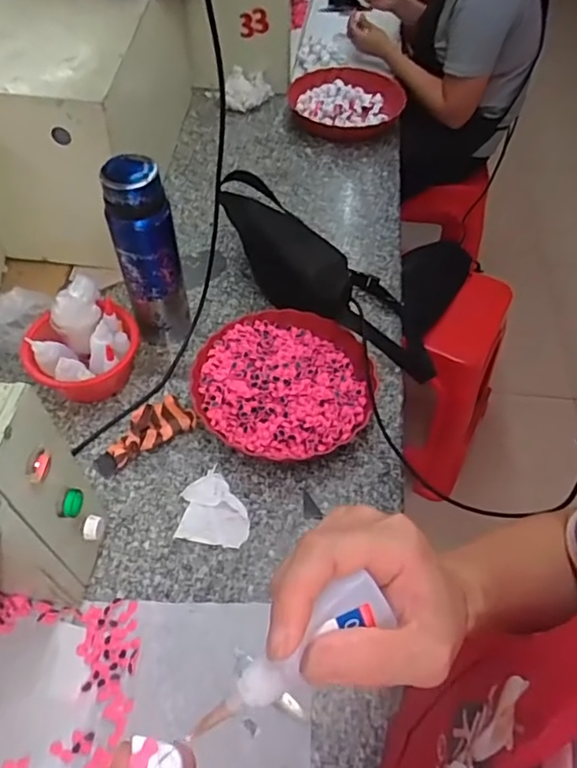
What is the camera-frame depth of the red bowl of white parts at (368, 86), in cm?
122.6
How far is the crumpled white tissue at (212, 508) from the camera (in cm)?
71.5
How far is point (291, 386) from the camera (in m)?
0.77
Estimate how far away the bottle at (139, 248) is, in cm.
77.8
